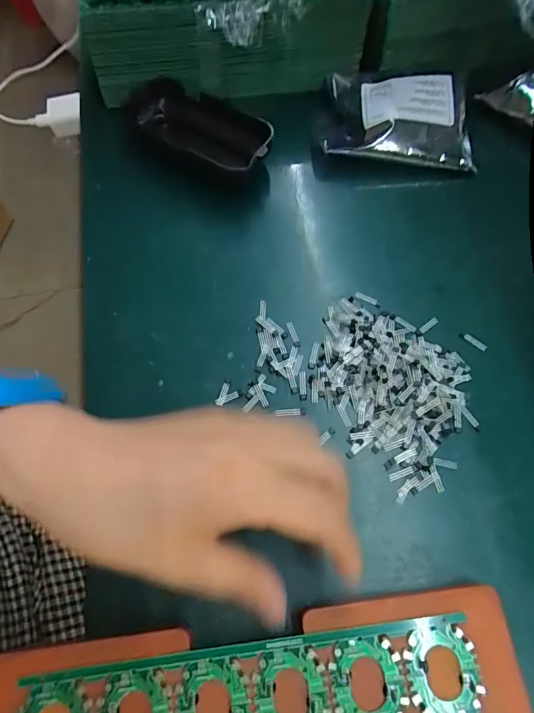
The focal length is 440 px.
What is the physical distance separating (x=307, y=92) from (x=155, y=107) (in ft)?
0.42

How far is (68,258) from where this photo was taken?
140.0cm

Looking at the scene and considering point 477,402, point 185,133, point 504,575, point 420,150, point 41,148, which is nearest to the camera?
point 504,575

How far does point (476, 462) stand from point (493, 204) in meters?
0.20

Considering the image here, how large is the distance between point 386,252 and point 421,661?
0.23 meters

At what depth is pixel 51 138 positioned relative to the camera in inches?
48.20

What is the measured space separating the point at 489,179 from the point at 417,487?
0.804 feet

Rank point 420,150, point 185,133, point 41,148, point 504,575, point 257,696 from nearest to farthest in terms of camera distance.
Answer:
point 257,696
point 504,575
point 420,150
point 185,133
point 41,148

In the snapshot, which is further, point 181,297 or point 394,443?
point 181,297

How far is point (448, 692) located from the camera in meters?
0.19

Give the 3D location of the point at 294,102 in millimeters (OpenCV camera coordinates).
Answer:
(23, -213, 369)

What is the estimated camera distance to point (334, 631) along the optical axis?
202mm

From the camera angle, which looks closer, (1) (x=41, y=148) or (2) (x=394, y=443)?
(2) (x=394, y=443)

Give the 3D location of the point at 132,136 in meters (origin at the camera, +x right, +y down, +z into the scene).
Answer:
(-0.107, -0.175, 0.348)

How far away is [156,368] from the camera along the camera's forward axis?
0.27 meters

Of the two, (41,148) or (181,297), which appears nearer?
(181,297)

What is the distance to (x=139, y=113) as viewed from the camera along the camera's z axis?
349 mm

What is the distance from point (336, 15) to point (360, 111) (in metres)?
0.07

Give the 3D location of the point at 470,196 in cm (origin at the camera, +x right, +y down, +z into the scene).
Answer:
(15.2, -11.9, 32.7)

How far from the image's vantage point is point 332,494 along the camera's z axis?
0.18 meters

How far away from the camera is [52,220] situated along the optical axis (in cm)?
135.0

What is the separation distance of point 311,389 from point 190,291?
0.10m

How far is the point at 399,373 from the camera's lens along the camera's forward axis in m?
0.26
